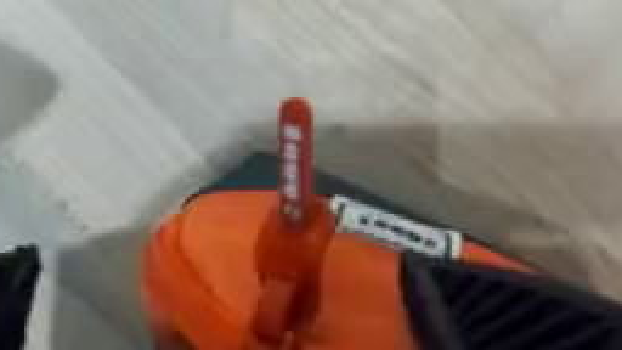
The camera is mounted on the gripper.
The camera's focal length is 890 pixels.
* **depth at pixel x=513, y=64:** 29.5 centimetres
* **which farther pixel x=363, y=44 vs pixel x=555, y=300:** pixel x=363, y=44
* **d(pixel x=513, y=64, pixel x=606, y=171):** 4.5 centimetres
